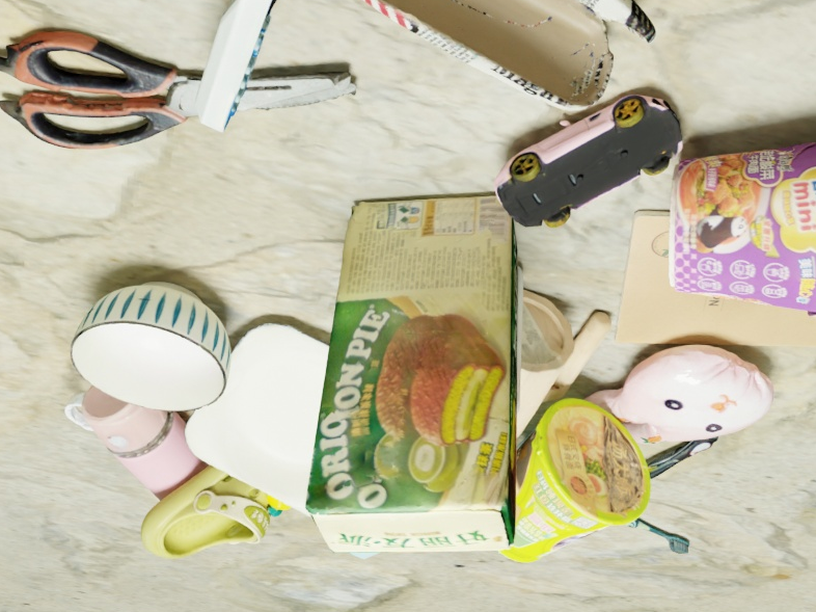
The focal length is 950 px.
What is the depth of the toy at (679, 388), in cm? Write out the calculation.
Endpoints: (590, 401), (766, 375)
Physical size ~ 15.0 cm
Apparent size = sqrt((766 - 590)**2 + (401 - 375)**2) = 178 px
Distance = focal length * physical size / apparent size = 950 * 15.0 / 178 = 80.1 cm
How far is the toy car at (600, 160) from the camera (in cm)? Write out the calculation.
Endpoints: (503, 208), (677, 114)
Physical size ~ 12.4 cm
Apparent size = sqrt((677 - 503)**2 + (208 - 114)**2) = 198 px
Distance = focal length * physical size / apparent size = 950 * 12.4 / 198 = 59.5 cm
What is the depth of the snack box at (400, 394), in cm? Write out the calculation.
Endpoints: (418, 197), (409, 550)
Physical size ~ 22.5 cm
Apparent size = sqrt((418 - 409)**2 + (550 - 197)**2) = 353 px
Distance = focal length * physical size / apparent size = 950 * 22.5 / 353 = 60.6 cm
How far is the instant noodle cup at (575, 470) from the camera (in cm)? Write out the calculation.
Endpoints: (568, 398), (568, 541)
Physical size ~ 11.9 cm
Apparent size = 541 - 398 = 143 px
Distance = focal length * physical size / apparent size = 950 * 11.9 / 143 = 79.1 cm
